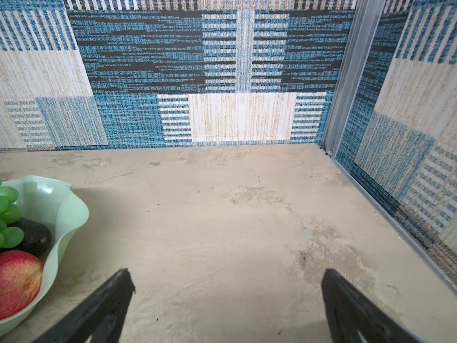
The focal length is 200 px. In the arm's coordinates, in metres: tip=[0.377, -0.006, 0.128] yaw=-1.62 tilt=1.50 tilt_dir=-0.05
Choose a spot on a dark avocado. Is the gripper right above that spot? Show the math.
Dark avocado: pixel (33, 237)
Going straight down, the gripper lands: below the picture
Offset right in the picture ~ -0.206 m
Offset up in the picture ~ 0.091 m
Picture right, in the arm's axes = (cos(yaw), sin(yaw)) = (cos(-1.62), sin(-1.62)) = (-0.049, -0.999)
Picture up, in the arm's axes = (-sin(yaw), cos(yaw)) = (0.999, -0.049)
Move = offset right * picture right + offset up * picture up = -0.206 * (-0.049, -0.999) + 0.091 * (0.999, -0.049) = (0.101, 0.201) m
Target = tip + move = (0.377, -0.006) + (0.101, 0.201) = (0.478, 0.195) m
Distance to move = sqrt(0.101**2 + 0.201**2) = 0.225 m
Lined up (within 0.02 m)? 0.225 >= 0.02, so no
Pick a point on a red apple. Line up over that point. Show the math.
Red apple: pixel (9, 282)
Going straight down, the gripper lands: below the picture
Offset right in the picture ~ -0.187 m
Offset up in the picture ~ 0.045 m
Picture right, in the arm's axes = (cos(yaw), sin(yaw)) = (cos(-1.62), sin(-1.62)) = (-0.049, -0.999)
Picture up, in the arm's axes = (-sin(yaw), cos(yaw)) = (0.999, -0.049)
Move = offset right * picture right + offset up * picture up = -0.187 * (-0.049, -0.999) + 0.045 * (0.999, -0.049) = (0.054, 0.185) m
Target = tip + move = (0.377, -0.006) + (0.054, 0.185) = (0.431, 0.179) m
Distance to move = sqrt(0.054**2 + 0.185**2) = 0.193 m
Lined up before the move (within 0.02 m)? 0.193 >= 0.02, so no
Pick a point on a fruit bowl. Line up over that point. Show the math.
Fruit bowl: pixel (69, 216)
Going straight down, the gripper lands: below the picture
Offset right in the picture ~ -0.178 m
Offset up in the picture ~ 0.113 m
Picture right, in the arm's axes = (cos(yaw), sin(yaw)) = (cos(-1.62), sin(-1.62)) = (-0.049, -0.999)
Picture up, in the arm's axes = (-sin(yaw), cos(yaw)) = (0.999, -0.049)
Move = offset right * picture right + offset up * picture up = -0.178 * (-0.049, -0.999) + 0.113 * (0.999, -0.049) = (0.122, 0.172) m
Target = tip + move = (0.377, -0.006) + (0.122, 0.172) = (0.499, 0.166) m
Distance to move = sqrt(0.122**2 + 0.172**2) = 0.211 m
Lined up before the move (within 0.02 m)? 0.211 >= 0.02, so no
